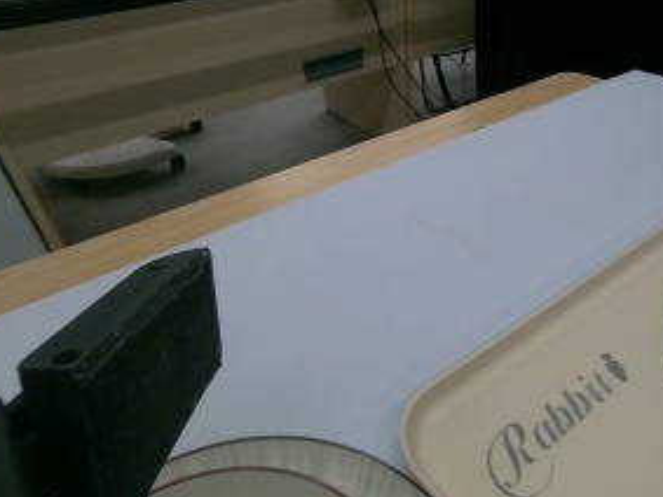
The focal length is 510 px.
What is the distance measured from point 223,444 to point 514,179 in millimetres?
324

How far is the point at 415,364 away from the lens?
0.280 meters

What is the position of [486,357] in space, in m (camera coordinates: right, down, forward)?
(0.083, 0.058, 0.266)

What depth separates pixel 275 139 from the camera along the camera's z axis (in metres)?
2.001

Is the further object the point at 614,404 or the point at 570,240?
the point at 570,240

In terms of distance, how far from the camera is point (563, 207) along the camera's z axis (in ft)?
1.268

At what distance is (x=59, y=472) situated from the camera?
66 millimetres

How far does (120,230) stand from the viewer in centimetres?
46.2

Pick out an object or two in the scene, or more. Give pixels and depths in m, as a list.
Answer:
- tray [652, 345]: 0.264 m

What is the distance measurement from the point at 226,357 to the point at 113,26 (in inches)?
45.80

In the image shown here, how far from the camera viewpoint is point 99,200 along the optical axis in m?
1.744

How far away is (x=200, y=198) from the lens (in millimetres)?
1675

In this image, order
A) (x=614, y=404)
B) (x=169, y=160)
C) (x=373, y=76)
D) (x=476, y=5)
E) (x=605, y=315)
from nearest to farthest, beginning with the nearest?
(x=614, y=404) < (x=605, y=315) < (x=476, y=5) < (x=373, y=76) < (x=169, y=160)

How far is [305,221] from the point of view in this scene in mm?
411

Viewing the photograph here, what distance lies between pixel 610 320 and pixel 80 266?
388mm

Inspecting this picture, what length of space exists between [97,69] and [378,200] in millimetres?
1077

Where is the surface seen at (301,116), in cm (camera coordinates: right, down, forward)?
(-12.4, -56.1, 217.4)

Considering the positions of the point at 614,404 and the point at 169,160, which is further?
the point at 169,160
